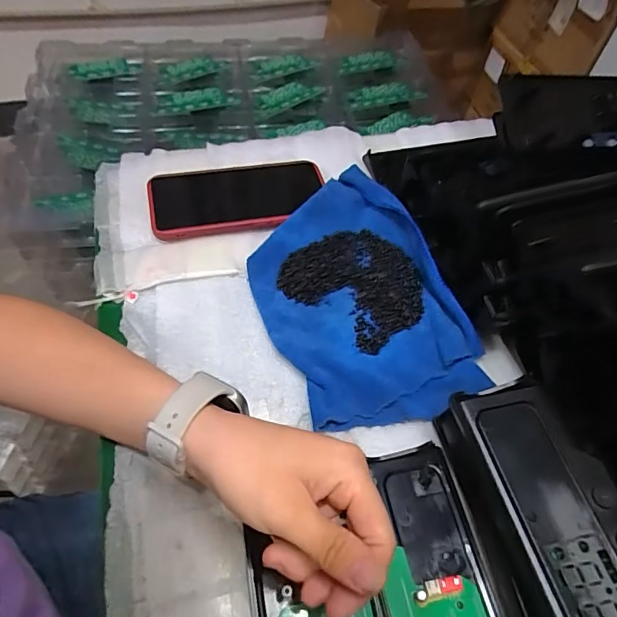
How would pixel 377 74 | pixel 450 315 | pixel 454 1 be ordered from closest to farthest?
pixel 450 315
pixel 377 74
pixel 454 1

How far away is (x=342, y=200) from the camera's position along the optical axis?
1.447 ft

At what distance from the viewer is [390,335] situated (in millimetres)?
372

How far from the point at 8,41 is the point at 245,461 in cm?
163.5

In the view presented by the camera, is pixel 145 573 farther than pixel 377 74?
No

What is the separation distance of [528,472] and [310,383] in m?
0.15

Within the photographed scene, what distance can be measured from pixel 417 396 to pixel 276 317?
122mm

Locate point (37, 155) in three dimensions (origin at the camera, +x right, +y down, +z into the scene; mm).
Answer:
(-371, -210, 649)

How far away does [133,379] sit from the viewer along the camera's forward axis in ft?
0.91

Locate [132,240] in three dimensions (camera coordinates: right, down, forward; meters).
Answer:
(-0.155, -0.060, 0.418)

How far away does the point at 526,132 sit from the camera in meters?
0.34

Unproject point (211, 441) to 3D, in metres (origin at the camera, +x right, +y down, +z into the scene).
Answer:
(-0.050, 0.069, 0.246)

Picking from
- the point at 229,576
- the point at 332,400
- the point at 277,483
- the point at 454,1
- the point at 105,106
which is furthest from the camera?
the point at 454,1

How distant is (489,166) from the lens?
1.331ft

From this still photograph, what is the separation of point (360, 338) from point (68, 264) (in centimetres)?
45.2

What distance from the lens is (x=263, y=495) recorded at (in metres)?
0.23

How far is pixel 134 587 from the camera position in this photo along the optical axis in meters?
0.27

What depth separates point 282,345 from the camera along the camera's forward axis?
35.9 cm

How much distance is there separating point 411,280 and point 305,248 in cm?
9.4

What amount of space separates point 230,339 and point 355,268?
0.408ft

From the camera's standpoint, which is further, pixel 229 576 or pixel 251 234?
pixel 251 234

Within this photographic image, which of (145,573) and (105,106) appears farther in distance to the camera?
(105,106)

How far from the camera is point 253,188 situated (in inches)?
18.52
